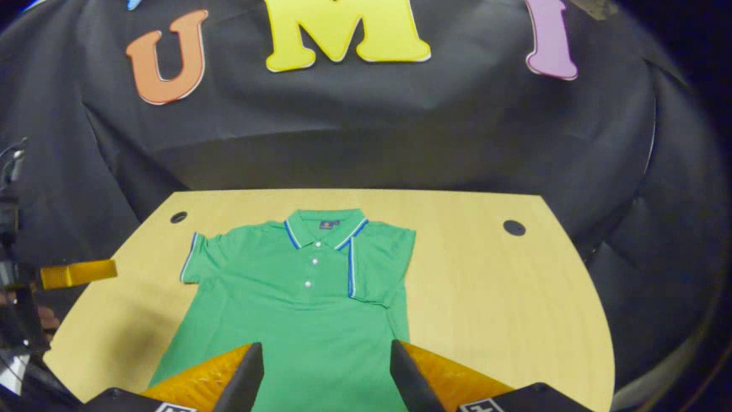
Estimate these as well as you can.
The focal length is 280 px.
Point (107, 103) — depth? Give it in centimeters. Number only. 49.4
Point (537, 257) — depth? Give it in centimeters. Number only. 45.5
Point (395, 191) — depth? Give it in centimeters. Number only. 67.0
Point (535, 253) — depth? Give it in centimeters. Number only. 46.2
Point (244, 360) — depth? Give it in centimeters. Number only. 10.1
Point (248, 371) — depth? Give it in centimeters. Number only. 9.7
